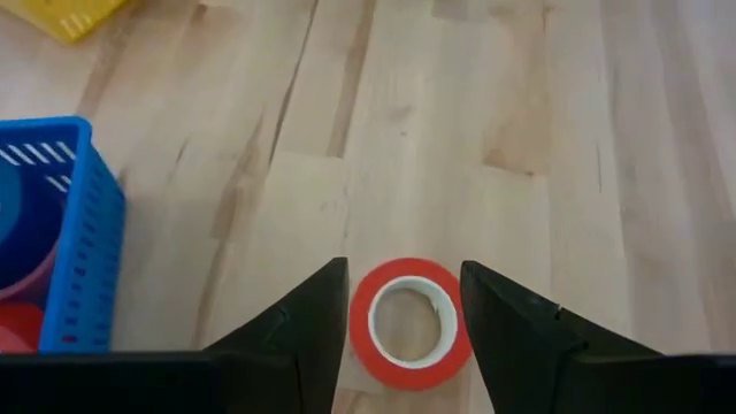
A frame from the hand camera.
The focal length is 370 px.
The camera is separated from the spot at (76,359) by 4 cm.
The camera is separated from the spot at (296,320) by 7 cm.
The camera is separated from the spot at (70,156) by 19 cm.
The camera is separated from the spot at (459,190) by 24 cm.
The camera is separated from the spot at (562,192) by 24 cm.
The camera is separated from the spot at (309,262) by 21 cm.
